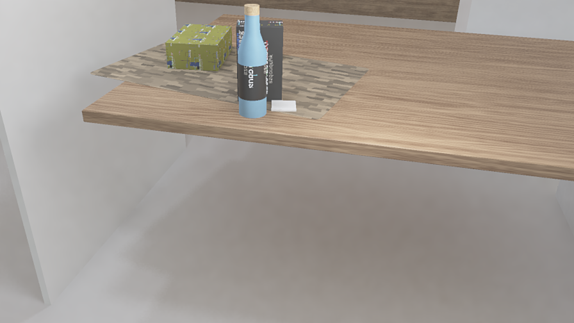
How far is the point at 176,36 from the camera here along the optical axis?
1.399m

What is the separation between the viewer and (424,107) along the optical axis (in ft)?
3.890

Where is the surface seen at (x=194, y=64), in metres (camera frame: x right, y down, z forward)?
(-0.246, -0.258, 1.365)

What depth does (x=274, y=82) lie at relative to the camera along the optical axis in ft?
3.833

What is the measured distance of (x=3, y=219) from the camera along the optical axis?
1.789 m

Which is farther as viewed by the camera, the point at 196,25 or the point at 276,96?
the point at 196,25

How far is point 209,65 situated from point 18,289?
0.858 m

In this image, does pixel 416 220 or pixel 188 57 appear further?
pixel 416 220

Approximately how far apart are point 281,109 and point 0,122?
25.33 inches

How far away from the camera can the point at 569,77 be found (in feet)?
4.588

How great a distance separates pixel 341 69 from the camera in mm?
1409

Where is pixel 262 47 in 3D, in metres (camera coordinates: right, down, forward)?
(-0.050, -0.233, 1.047)

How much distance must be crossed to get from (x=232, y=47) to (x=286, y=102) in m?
0.475

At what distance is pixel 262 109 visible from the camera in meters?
1.106

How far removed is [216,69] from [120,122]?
345mm

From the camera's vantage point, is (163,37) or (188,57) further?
(163,37)

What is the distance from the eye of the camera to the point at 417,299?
149.5 cm
